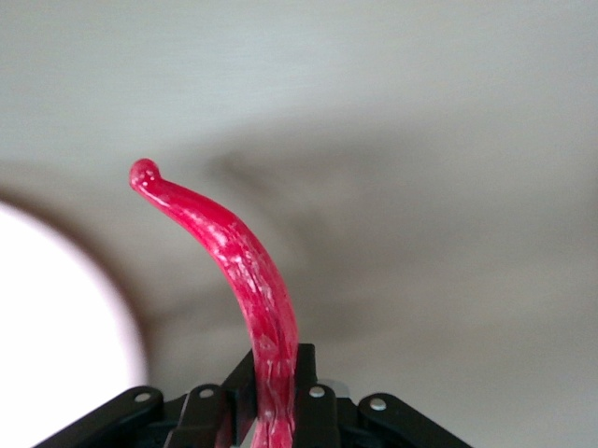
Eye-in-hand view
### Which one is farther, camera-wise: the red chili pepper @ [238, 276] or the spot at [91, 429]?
Looks like the red chili pepper @ [238, 276].

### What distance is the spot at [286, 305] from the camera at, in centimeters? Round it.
It's 14 cm away.

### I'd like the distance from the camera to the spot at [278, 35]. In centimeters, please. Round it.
Close to 18 cm.

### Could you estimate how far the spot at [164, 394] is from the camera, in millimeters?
The camera is 227 mm from the spot at [164, 394].

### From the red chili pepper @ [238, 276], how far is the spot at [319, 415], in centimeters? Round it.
Roughly 6 cm in a straight line.

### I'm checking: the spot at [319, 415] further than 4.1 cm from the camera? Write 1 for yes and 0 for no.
1

